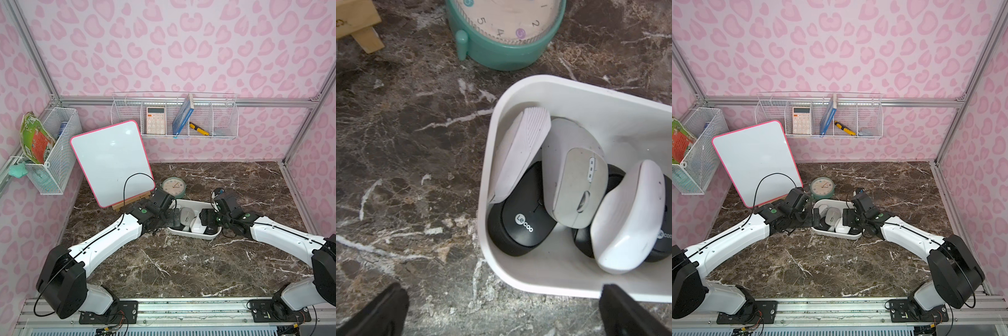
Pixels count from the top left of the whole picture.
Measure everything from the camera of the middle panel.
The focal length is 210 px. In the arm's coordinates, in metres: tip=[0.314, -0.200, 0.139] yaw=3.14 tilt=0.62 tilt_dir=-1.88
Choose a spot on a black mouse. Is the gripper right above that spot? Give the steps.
Black mouse: pixel (521, 217)
Where the gripper would land: (487, 261)
Gap right in the image ≈ 0.037 m
Gap up in the image ≈ 0.027 m
Image right, in the arm's axes = (cos(yaw), sin(yaw)) = (cos(3.14), sin(3.14)) = (-1.000, 0.002)
Image up, in the arm's axes = (-sin(yaw), cos(yaw)) = (-0.002, -1.000)
Move = gap right × image right + gap up × image up = 0.037 × (-1.000, 0.002) + 0.027 × (-0.002, -1.000) = (-0.037, -0.027) m
New position = tip + move = (0.314, -0.200) + (-0.037, -0.027) = (0.277, -0.227) m
Distance to move = √((-0.037)² + (-0.027)²) = 0.046 m
Lined up (within 0.02 m)? 0.046 ≥ 0.02, so no
